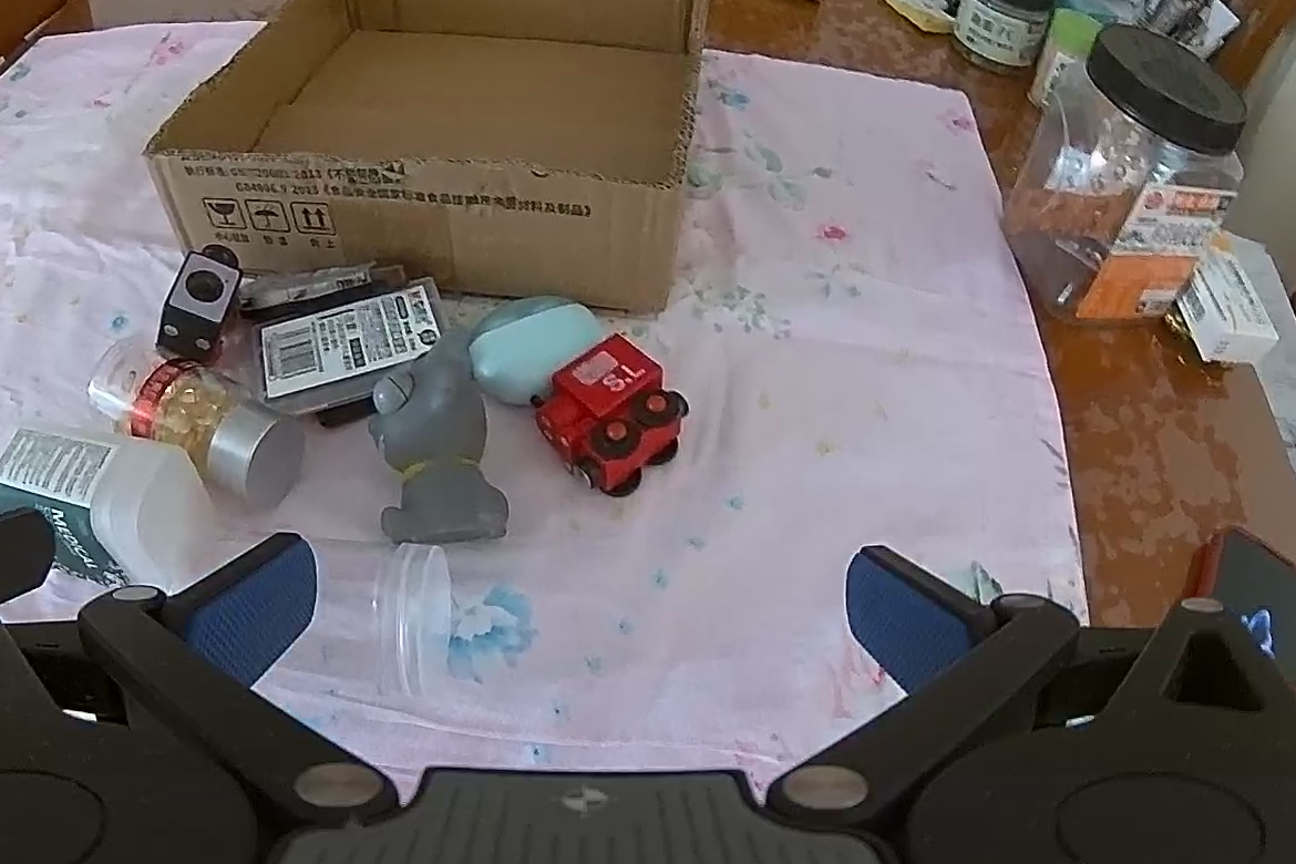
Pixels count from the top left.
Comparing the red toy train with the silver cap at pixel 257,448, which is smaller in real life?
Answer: the silver cap
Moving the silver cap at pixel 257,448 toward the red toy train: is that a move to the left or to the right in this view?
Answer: right
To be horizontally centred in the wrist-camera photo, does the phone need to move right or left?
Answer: left
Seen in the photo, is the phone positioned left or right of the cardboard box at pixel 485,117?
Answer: right
